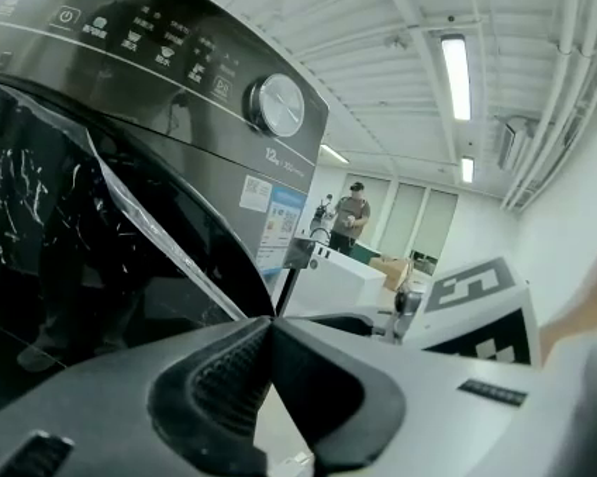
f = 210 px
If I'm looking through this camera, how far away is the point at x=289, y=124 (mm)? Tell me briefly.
Relative to the camera, the point at x=289, y=124 sits at a depth of 201 mm.
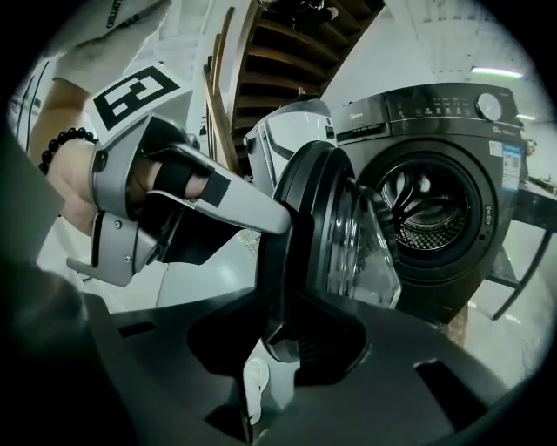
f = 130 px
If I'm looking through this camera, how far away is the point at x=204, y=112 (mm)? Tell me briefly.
Relative to the camera, the point at x=204, y=112 sits at a depth of 2139 mm.
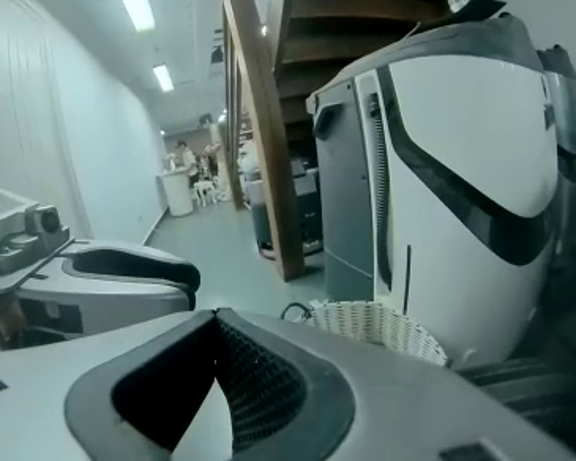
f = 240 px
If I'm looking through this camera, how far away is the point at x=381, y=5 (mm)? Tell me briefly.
Relative to the camera, the point at x=381, y=5 sits at a depth of 997 mm.
